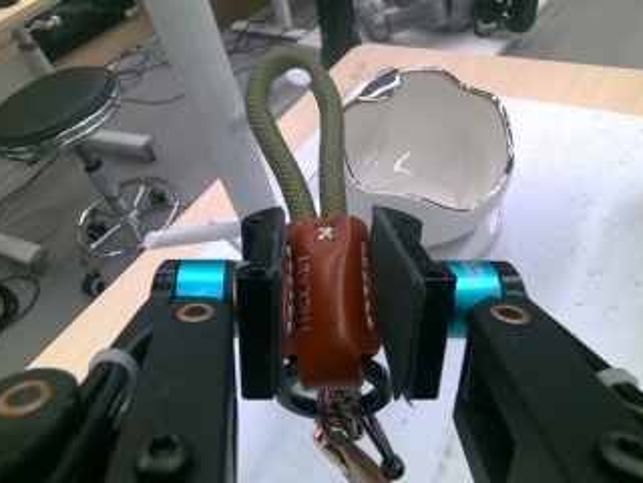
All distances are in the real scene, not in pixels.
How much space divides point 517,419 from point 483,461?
0.018 m

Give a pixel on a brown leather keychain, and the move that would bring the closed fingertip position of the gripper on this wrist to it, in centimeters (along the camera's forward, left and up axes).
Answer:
[322,292], offset (-1.6, 0.1, -0.4)

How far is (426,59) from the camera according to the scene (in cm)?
56.9

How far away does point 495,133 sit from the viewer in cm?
31.7

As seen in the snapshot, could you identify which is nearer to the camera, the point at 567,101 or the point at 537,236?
the point at 537,236

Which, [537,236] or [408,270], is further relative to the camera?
[537,236]

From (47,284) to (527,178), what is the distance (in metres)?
1.355

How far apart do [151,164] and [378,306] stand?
1.645 meters

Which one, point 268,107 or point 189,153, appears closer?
point 268,107

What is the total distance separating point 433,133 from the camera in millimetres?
345

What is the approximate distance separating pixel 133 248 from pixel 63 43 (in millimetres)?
1542

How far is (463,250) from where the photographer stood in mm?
330

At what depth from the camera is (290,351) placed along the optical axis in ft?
0.310

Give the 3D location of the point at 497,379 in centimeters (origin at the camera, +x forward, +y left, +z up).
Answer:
(6.6, -2.6, -2.0)

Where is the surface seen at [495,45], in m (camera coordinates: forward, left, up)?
(1.779, -0.688, 0.780)

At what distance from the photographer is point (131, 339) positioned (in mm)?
75

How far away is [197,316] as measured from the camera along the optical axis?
0.072 metres

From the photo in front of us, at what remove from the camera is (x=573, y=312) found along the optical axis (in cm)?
29.9
